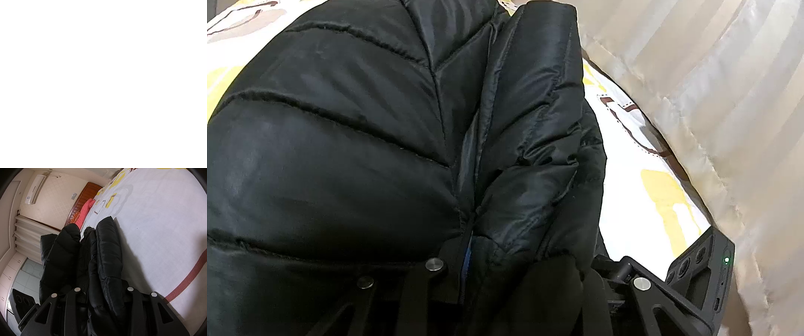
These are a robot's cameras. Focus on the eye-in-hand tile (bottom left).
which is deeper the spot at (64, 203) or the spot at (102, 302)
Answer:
The spot at (64, 203)
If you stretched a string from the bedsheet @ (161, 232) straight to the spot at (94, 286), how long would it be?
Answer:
94 millimetres
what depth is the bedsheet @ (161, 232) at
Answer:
67 millimetres
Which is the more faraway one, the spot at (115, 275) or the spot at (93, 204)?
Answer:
The spot at (93, 204)
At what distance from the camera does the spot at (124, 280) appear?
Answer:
87 millimetres
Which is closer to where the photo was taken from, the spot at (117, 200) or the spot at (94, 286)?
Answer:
The spot at (94, 286)
